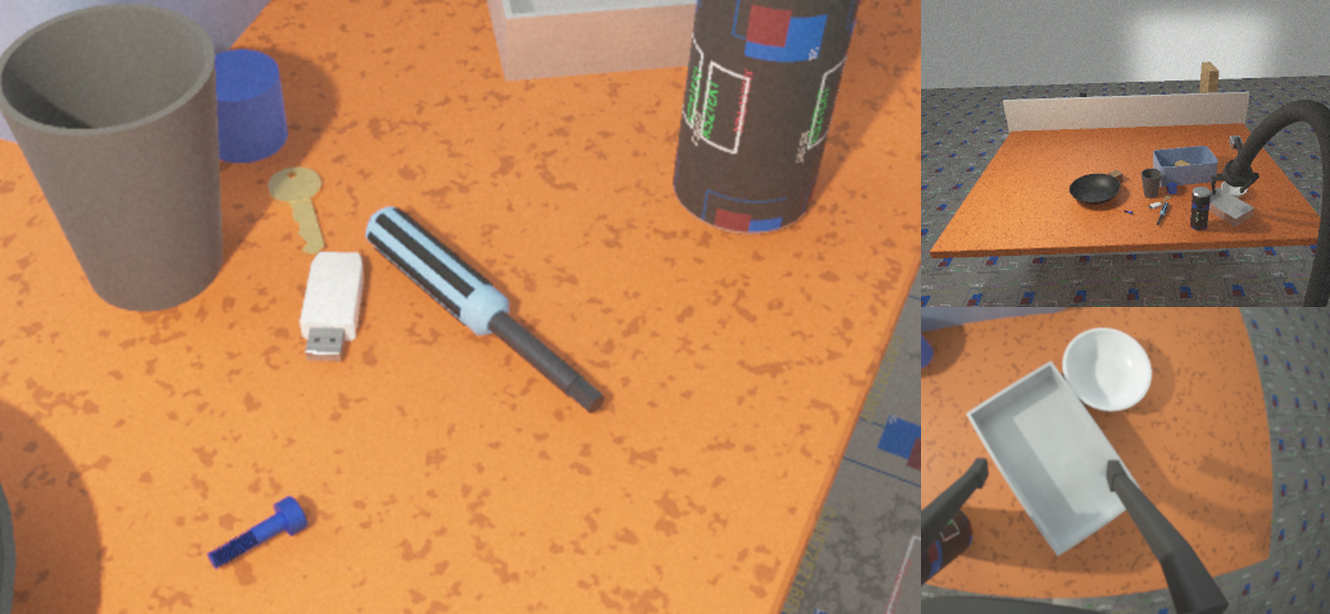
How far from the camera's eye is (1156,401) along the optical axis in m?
0.27

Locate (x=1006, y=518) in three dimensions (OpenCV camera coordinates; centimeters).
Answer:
(-11.2, 5.9, 22.1)

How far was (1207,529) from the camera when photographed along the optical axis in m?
0.28

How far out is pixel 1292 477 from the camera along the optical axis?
152.9 cm

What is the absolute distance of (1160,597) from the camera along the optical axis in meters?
1.20

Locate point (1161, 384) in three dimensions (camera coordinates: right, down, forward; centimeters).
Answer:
(4.4, -8.5, 27.8)

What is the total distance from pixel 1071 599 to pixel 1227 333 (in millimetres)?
764

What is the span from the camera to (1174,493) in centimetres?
27.3

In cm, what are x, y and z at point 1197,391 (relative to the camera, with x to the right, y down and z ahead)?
(8.9, -7.8, 29.1)

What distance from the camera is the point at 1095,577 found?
0.24 metres

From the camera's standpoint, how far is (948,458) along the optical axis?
8.13 inches

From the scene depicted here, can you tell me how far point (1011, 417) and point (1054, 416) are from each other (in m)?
0.04

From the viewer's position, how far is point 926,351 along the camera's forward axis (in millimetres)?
187

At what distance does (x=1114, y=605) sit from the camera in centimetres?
113.3
